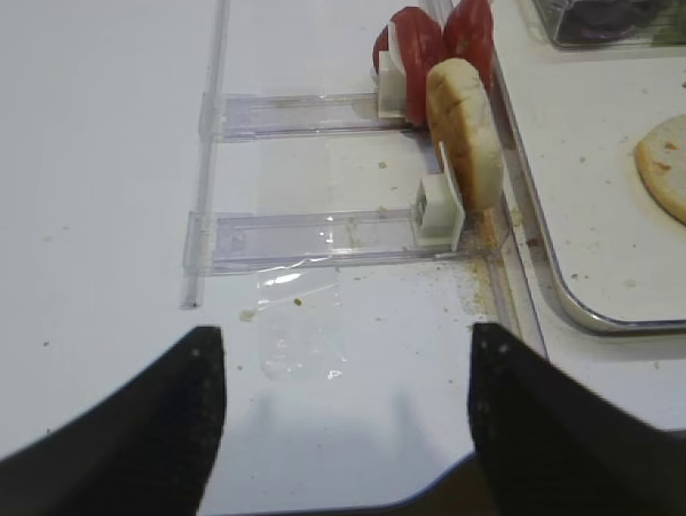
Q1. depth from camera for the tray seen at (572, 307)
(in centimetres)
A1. 29.3 centimetres

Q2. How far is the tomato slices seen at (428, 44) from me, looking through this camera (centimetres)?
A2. 33.2 centimetres

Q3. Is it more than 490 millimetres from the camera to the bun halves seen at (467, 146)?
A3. nope

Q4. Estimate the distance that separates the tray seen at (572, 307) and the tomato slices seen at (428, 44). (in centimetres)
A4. 17.2 centimetres

